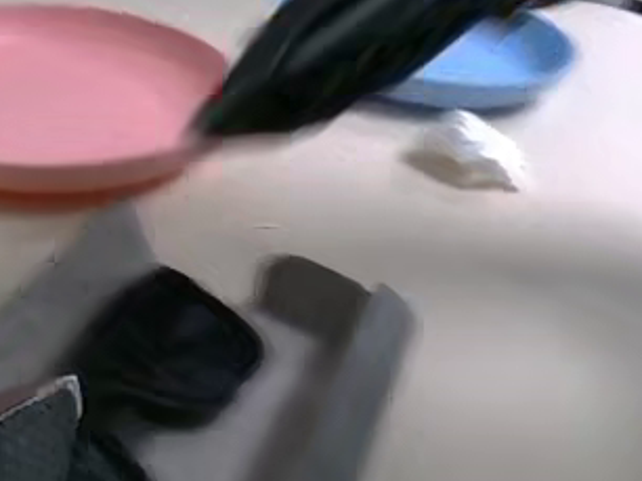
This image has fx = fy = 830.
What's the camera's distance to the point at (28, 76) (inches)? No need to be exact. -> 17 inches
What's the distance to the small white scrap at pixel (468, 148) from the camera position (inches)? No need to be exact. -> 17 inches
What distance separates the point at (66, 80) from the camera (inches)? No need to be exact. -> 18 inches
what depth is the point at (315, 393) at
Give it in inches. No need to be exact. -> 11 inches
I want the one farther from the camera, the point at (1, 177) or the point at (273, 353). -> The point at (1, 177)
At what distance from the camera does the point at (296, 103) appear (inches)? No need to be exact. -> 6 inches
